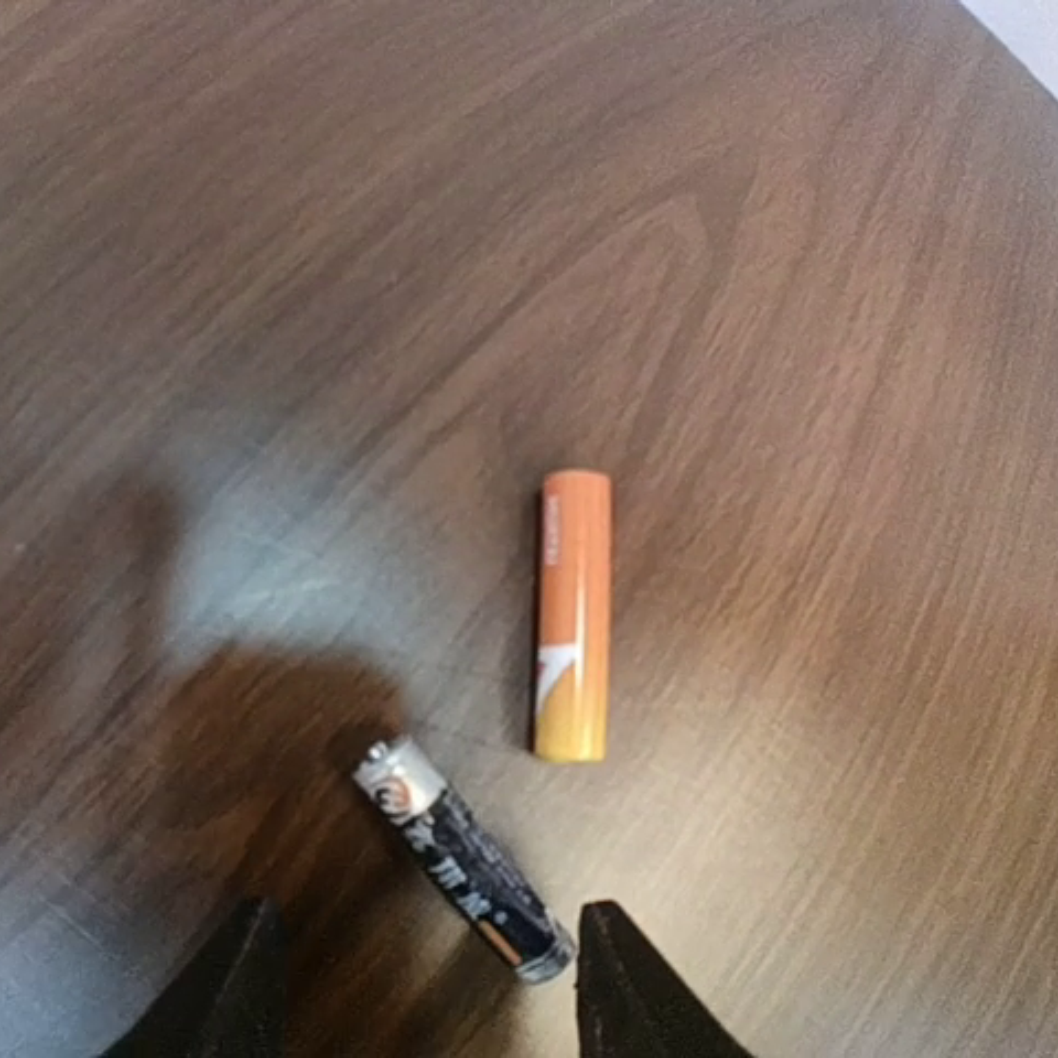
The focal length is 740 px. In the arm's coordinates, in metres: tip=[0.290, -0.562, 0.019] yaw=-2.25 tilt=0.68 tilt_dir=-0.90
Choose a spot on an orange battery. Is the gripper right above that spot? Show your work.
Orange battery: at (574, 613)
Going straight down, the gripper lands at: (422, 922)
Error right in the image ~ 0.021 m
Error up in the image ~ 0.045 m
Image right, in the arm's axes = (cos(yaw), sin(yaw)) = (cos(-2.25), sin(-2.25)) = (-0.628, -0.778)
Image up, in the arm's axes = (-sin(yaw), cos(yaw)) = (0.778, -0.628)
Move = error right * image right + error up * image up = 0.021 * (-0.628, -0.778) + 0.045 * (0.778, -0.628) = (0.022, -0.045) m
New position = tip + move = (0.290, -0.562) + (0.022, -0.045) = (0.312, -0.607) m
Length of the move = sqrt(0.022**2 + (-0.045)**2) = 0.050 m
Lined up (within 0.02 m)? 0.050 >= 0.02, so no
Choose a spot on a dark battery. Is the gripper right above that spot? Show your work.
Dark battery: at (466, 860)
Going straight down, the gripper lands at: (422, 922)
Error right in the image ~ 0.005 m
Error up in the image ~ 0.012 m
Image right, in the arm's axes = (cos(yaw), sin(yaw)) = (cos(-2.25), sin(-2.25)) = (-0.628, -0.778)
Image up, in the arm's axes = (-sin(yaw), cos(yaw)) = (0.778, -0.628)
Move = error right * image right + error up * image up = 0.005 * (-0.628, -0.778) + 0.012 * (0.778, -0.628) = (0.006, -0.011) m
New position = tip + move = (0.290, -0.562) + (0.006, -0.011) = (0.296, -0.573) m
Length of the move = sqrt(0.006**2 + (-0.011)**2) = 0.013 m
Lined up (within 0.02 m)? 0.013 < 0.02, so yes
